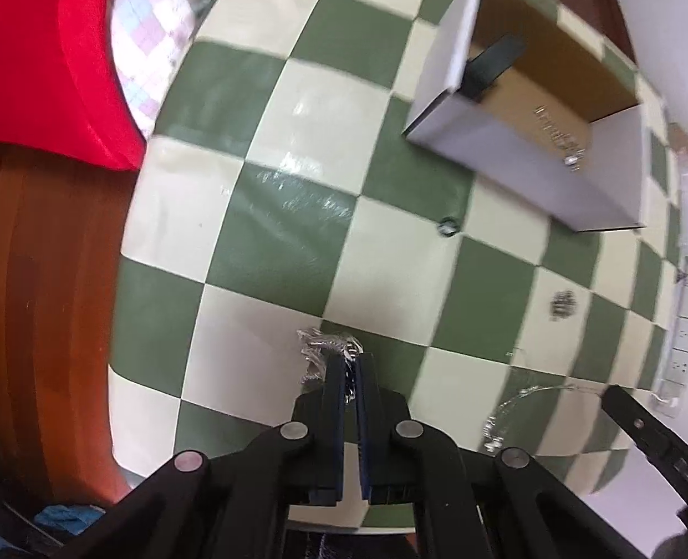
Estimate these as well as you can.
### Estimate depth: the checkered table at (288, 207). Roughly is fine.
20 cm

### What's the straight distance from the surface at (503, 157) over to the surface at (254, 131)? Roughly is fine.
16 cm

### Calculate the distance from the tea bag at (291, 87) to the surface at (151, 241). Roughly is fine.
Not found

